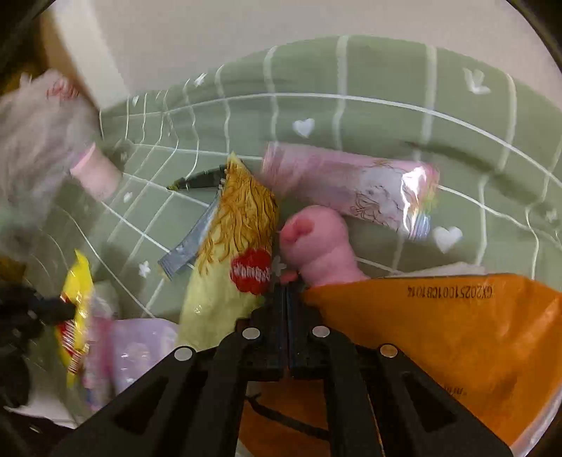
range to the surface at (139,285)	164 millimeters
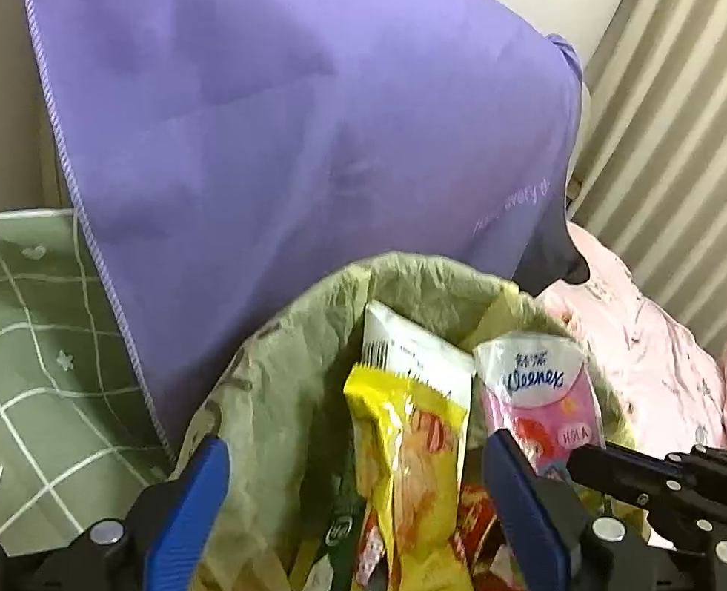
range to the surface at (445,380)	224 millimeters
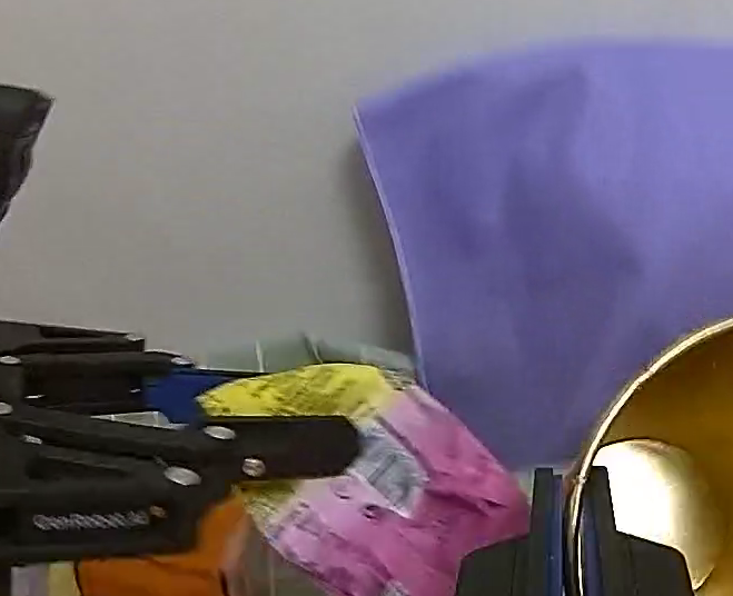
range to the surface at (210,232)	493 millimeters
